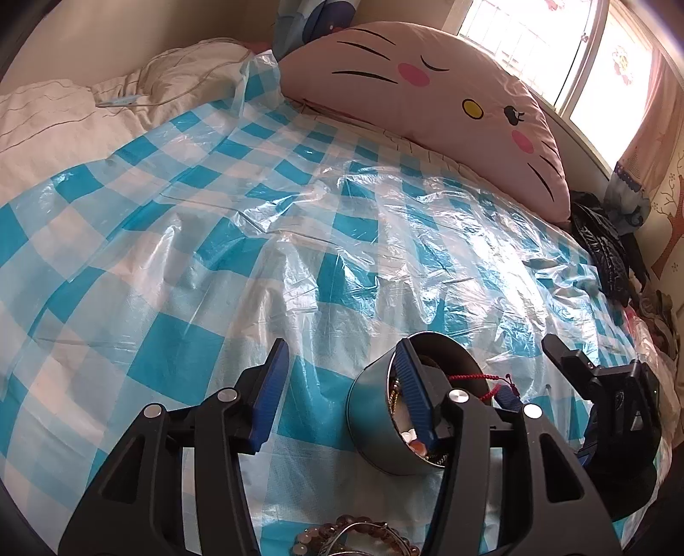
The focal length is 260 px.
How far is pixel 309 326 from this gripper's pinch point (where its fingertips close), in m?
0.07

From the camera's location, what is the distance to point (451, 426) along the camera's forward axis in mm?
67

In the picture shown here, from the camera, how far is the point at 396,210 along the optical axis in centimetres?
40.6

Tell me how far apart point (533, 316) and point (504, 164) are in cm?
57.8

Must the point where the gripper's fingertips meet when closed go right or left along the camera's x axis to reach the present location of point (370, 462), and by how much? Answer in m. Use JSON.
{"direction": "right", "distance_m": 0.021}

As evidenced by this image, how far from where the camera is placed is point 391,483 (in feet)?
0.45

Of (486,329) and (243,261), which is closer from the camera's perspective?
(243,261)

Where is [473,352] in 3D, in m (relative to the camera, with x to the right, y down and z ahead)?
(0.135, 0.075, 0.234)

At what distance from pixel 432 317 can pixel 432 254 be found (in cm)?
11.8

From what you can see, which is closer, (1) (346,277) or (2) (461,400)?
(2) (461,400)

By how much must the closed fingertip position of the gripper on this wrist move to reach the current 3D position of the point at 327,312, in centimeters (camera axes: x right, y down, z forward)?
(-1.0, -0.8, 7.8)

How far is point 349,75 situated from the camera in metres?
0.56

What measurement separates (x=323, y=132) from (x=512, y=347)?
592 mm

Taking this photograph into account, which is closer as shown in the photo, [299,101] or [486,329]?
[486,329]

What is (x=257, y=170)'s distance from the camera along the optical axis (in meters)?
0.34

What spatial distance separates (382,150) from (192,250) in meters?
0.56

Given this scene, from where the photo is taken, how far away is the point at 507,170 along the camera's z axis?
2.100 feet

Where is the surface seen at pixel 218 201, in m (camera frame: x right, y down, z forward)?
(-0.130, -0.083, 0.254)

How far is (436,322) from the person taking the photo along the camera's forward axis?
0.25 m

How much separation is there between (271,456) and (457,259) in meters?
0.33

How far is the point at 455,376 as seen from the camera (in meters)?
0.18

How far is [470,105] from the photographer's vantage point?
0.57 meters

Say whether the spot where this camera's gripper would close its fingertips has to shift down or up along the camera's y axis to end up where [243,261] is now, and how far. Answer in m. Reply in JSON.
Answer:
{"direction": "up", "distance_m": 0.050}

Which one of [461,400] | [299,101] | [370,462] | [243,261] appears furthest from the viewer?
[299,101]

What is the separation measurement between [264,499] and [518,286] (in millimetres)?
415

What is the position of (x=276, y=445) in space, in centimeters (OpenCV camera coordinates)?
(-3.8, 9.9, 13.1)

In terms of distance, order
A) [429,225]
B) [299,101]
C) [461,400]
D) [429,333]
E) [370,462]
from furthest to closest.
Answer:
[299,101] > [429,225] > [429,333] > [370,462] > [461,400]
